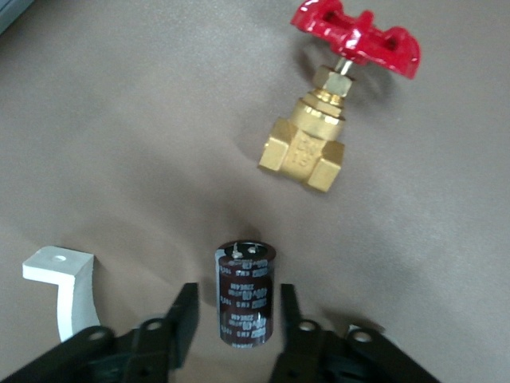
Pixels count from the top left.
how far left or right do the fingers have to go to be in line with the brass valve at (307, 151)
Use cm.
Right 3.2 cm
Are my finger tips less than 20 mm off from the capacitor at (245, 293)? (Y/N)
N
